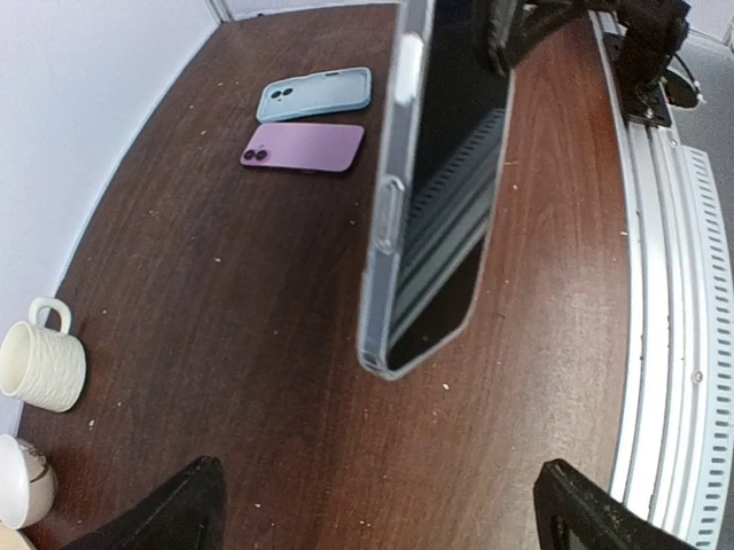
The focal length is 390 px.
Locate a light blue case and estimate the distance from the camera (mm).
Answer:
(317, 95), 458 mm

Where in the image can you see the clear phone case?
(385, 218)

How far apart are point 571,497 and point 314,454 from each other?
26.4cm

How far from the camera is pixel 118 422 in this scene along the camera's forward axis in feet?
1.122

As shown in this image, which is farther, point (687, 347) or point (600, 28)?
point (600, 28)

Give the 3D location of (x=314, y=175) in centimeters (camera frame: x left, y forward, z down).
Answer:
(6.9, 41.1, -12.2)

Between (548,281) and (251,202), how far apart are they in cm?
32.1

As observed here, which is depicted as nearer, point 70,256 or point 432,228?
point 432,228

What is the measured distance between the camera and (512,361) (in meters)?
0.302

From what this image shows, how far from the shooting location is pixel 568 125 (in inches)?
15.01

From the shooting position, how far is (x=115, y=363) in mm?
370

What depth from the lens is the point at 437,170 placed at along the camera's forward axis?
10.9 centimetres

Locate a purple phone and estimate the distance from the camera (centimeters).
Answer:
[303, 148], 42.2 centimeters

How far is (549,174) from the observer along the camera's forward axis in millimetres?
361

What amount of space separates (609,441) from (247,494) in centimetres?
31.3

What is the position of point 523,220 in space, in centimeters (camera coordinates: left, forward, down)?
(-13.9, 34.7, -6.3)

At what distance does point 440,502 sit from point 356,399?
0.111m

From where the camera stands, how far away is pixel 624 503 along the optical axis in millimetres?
237

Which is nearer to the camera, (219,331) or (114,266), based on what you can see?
(219,331)

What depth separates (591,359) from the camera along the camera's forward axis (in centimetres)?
28.9
